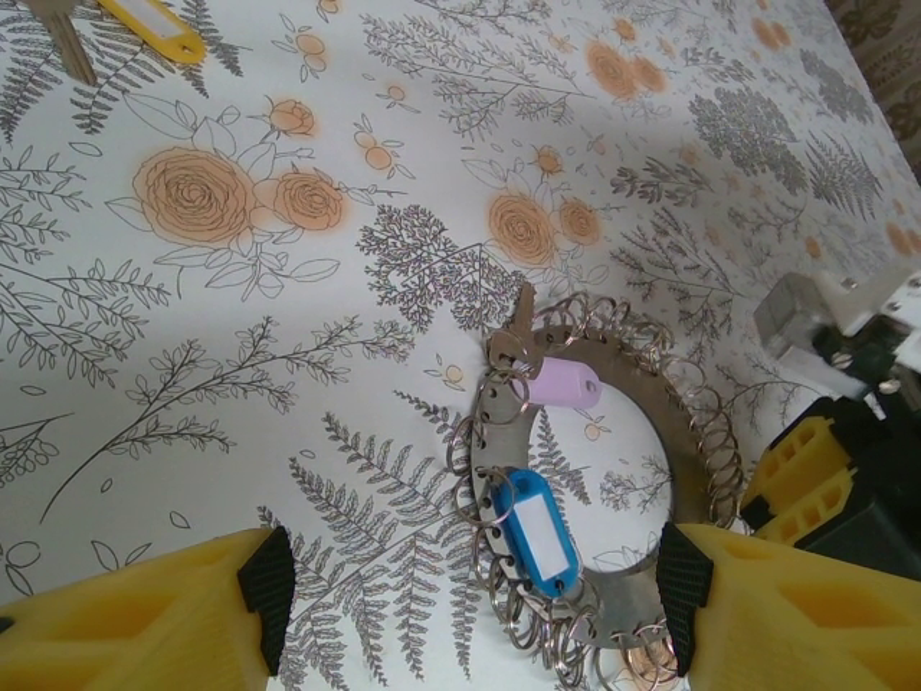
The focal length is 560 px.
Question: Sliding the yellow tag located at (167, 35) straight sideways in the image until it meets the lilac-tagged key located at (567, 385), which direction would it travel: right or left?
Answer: right

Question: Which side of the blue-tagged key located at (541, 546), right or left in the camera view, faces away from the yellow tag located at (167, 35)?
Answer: right

